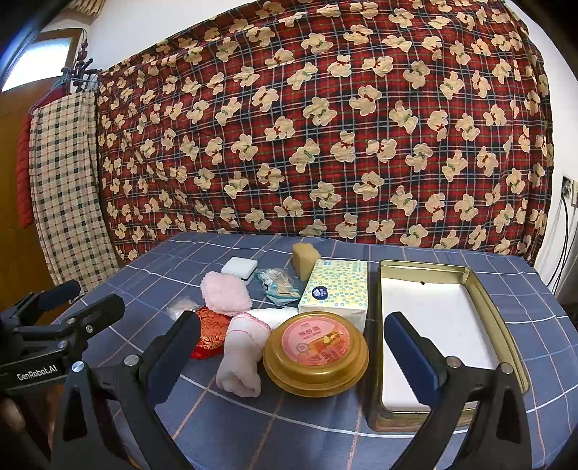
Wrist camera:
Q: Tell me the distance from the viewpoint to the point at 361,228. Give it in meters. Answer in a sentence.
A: From the lens, the point at 361,228 is about 0.565 m away.
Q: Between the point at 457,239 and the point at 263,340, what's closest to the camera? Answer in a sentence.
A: When the point at 457,239 and the point at 263,340 are compared by distance to the camera, the closer is the point at 263,340.
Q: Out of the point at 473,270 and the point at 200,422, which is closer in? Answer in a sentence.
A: Comparing how far the point at 473,270 and the point at 200,422 are from the camera, the nearer is the point at 200,422.
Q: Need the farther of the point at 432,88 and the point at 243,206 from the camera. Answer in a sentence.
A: From the camera's viewpoint, the farther of the point at 432,88 and the point at 243,206 is the point at 243,206.
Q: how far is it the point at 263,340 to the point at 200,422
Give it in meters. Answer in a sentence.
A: A straight line from the point at 263,340 to the point at 200,422 would be 0.130 m long.
